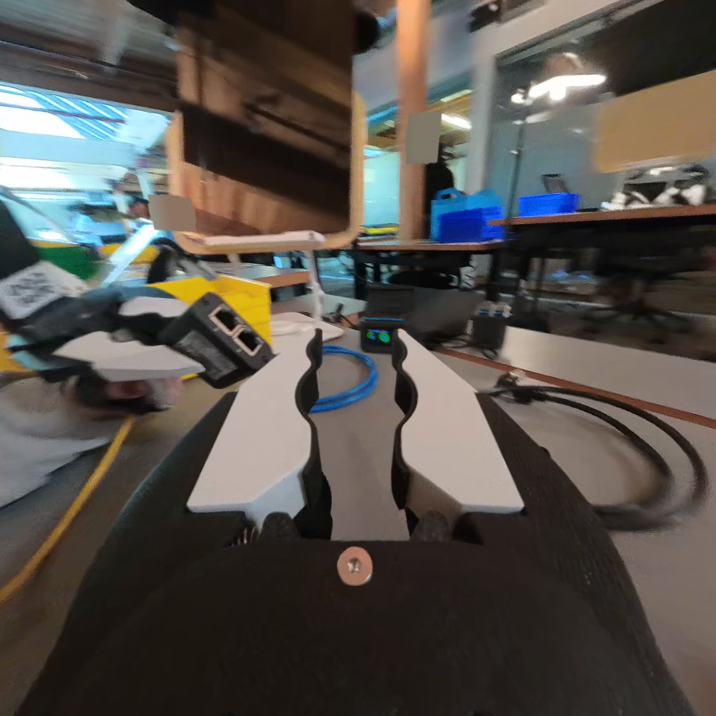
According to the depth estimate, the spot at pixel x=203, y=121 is 486 millimetres from the camera.
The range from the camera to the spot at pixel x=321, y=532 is 184 millimetres.
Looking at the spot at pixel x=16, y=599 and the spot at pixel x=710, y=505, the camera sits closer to the spot at pixel x=16, y=599.
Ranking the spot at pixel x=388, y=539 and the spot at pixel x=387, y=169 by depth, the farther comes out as the spot at pixel x=387, y=169.
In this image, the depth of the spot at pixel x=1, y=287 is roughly 202 millimetres.
